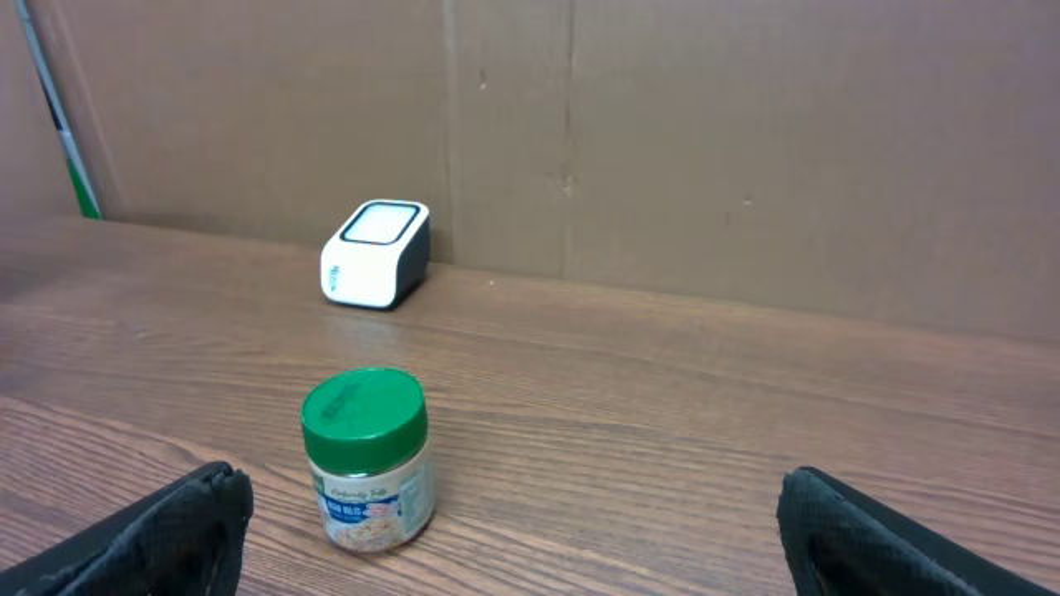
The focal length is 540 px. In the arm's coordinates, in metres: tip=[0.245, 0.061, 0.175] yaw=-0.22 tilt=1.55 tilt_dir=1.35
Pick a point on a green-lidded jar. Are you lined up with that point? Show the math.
Green-lidded jar: at (366, 432)
Going straight down, the gripper lands: below the image
Error right in the image ≈ -0.079 m
Error up in the image ≈ 0.143 m
Image right, in the arm's axes = (cos(yaw), sin(yaw)) = (cos(-0.22), sin(-0.22)) = (0.976, -0.218)
Image up, in the arm's axes = (-sin(yaw), cos(yaw)) = (0.218, 0.976)
Move = error right * image right + error up * image up = -0.079 * (0.976, -0.218) + 0.143 * (0.218, 0.976) = (-0.046, 0.157) m
Target = tip + move = (0.245, 0.061) + (-0.046, 0.157) = (0.199, 0.218) m
Distance to move = sqrt((-0.046)^2 + 0.157^2) = 0.164 m
Lined up (within 0.02 m)? 0.164 >= 0.02, so no
